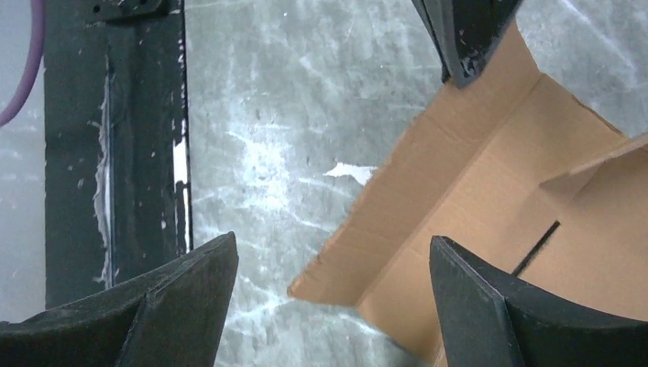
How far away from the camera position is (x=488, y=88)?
0.203 metres

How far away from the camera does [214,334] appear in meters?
0.123

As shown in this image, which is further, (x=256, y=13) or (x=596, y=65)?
(x=256, y=13)

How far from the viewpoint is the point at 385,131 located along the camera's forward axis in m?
0.275

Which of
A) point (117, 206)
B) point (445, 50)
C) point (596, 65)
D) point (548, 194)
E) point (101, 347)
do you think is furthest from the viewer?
point (117, 206)

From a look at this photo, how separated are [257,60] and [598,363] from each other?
0.293 metres

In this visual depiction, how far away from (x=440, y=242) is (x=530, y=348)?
0.218ft

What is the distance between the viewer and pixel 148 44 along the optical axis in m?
0.322

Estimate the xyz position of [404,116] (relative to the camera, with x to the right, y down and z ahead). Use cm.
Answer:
(5.6, -4.6, 27.4)

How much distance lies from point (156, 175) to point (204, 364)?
219mm

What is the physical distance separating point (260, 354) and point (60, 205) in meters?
0.193

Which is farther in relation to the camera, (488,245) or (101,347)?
(488,245)

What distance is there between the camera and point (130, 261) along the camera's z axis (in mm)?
301

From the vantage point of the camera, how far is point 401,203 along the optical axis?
0.222m

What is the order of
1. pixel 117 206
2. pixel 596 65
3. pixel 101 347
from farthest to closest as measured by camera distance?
1. pixel 117 206
2. pixel 596 65
3. pixel 101 347

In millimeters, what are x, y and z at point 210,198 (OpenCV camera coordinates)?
(-83, 11, 296)

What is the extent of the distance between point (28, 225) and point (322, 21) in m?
0.275

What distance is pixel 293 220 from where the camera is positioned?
0.921 ft

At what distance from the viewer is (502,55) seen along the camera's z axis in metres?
0.193

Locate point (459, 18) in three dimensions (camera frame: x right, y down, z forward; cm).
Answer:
(5.2, -6.3, 15.1)

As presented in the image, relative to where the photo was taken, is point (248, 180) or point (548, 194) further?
point (248, 180)

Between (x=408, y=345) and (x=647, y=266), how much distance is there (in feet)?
0.491

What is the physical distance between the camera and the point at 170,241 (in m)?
0.297
